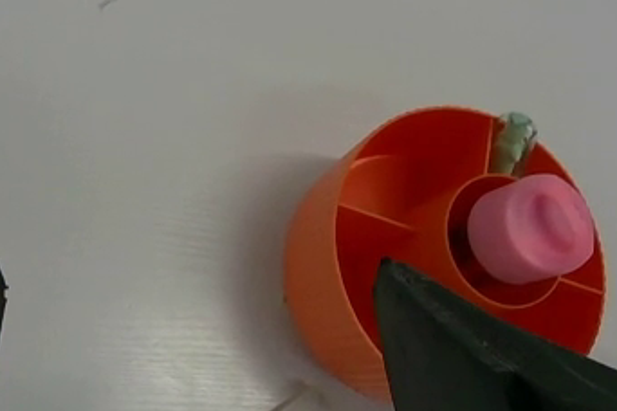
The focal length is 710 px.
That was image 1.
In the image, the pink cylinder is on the right.
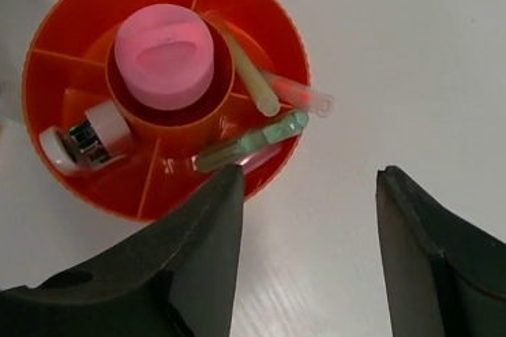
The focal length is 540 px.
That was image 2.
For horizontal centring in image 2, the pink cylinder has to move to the right.
